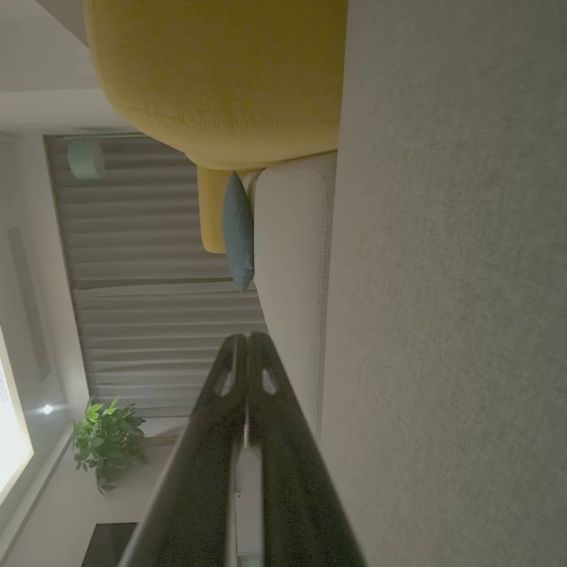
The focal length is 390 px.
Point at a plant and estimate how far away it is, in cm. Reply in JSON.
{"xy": [108, 435], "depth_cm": 352.8}
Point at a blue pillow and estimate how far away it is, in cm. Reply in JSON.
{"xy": [238, 215], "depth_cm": 178.2}
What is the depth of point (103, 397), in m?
4.439
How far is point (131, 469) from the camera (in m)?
3.732
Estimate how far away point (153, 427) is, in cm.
440.4
